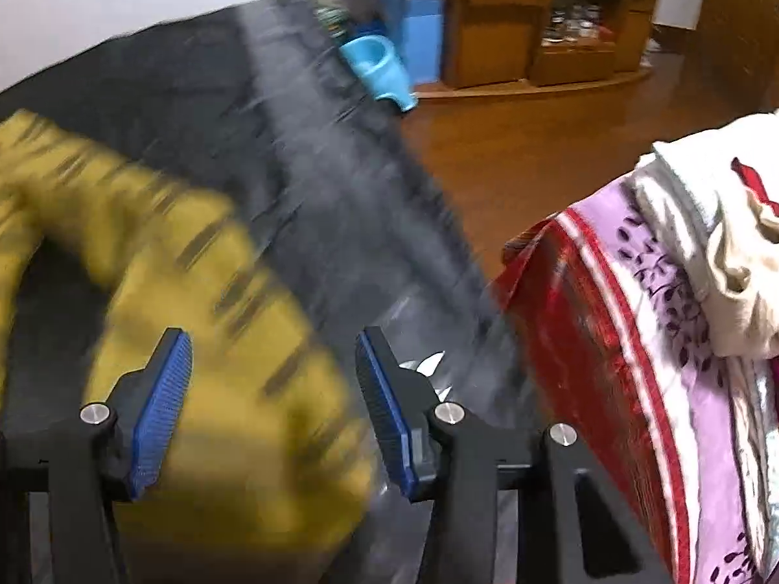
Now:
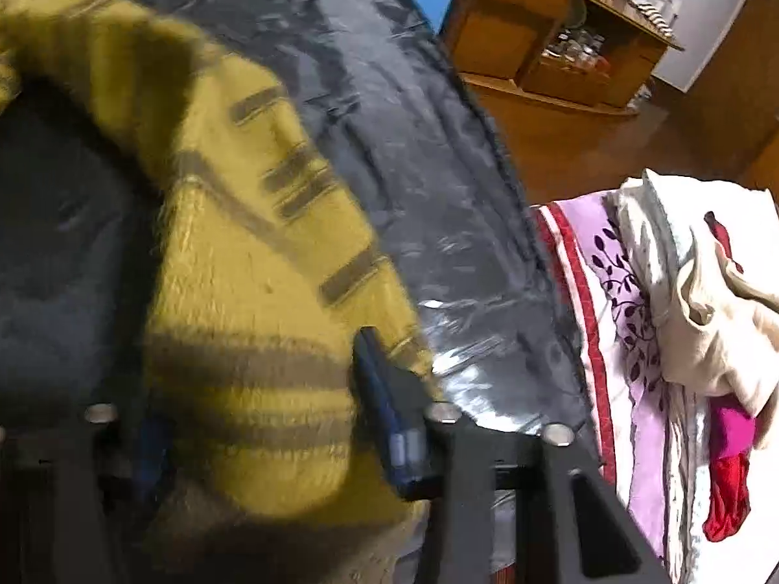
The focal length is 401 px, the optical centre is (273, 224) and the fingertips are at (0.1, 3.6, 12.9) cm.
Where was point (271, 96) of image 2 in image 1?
[216, 228]
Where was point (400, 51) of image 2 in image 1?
[345, 134]
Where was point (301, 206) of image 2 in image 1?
[243, 324]
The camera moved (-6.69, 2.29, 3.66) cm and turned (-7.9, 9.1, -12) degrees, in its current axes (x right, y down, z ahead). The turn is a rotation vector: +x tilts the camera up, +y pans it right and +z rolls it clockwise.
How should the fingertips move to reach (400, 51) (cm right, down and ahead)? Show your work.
Match in image 1: (345, 134)
Lens distortion: too large to triangulate
Depth ≈ 26.1 cm
Right of the camera ≈ 9.2 cm
Down from the camera ≈ -12.6 cm
From the fingertips = (right, down, depth) − fingertips = (9.2, -12.6, 26.1) − (0.1, 3.6, 12.9) = (9.1, -16.2, 13.2) cm
Between the fingers? no
